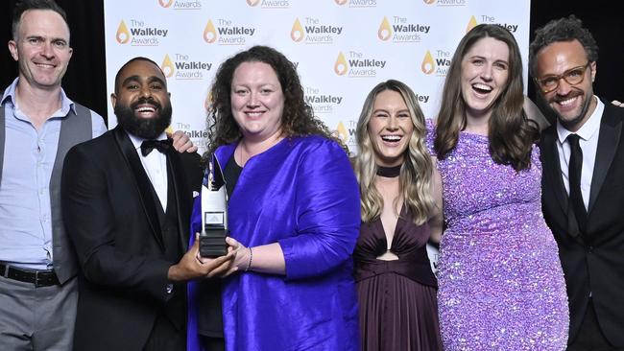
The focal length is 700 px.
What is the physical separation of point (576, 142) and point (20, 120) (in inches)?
85.1

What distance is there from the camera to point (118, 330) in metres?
2.46

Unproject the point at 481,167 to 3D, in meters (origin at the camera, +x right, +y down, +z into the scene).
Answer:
(0.65, -0.03, 2.69)

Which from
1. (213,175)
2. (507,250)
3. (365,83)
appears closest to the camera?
(213,175)

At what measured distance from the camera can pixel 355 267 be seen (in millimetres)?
2807

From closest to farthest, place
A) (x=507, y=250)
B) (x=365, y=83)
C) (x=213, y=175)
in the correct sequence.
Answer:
(x=213, y=175) < (x=507, y=250) < (x=365, y=83)

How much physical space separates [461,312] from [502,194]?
47 cm

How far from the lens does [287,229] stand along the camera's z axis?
2.32 m

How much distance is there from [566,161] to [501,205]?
0.33 meters

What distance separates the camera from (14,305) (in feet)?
8.80

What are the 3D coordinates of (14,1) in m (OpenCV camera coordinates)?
(-1.83, -1.07, 4.32)

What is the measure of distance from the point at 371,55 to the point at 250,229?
1.55 meters

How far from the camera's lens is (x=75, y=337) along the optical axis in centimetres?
252

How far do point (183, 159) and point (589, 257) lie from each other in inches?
63.1

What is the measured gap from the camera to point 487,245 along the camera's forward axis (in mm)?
2635

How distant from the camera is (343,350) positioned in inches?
93.9

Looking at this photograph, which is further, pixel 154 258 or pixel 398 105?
pixel 398 105

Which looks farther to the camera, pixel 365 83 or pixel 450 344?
pixel 365 83

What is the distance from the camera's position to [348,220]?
93.4 inches

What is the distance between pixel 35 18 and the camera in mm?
2881

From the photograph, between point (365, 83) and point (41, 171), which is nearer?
point (41, 171)

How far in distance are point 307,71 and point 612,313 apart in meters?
1.80

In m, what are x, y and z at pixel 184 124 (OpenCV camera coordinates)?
(-0.65, -0.26, 3.58)
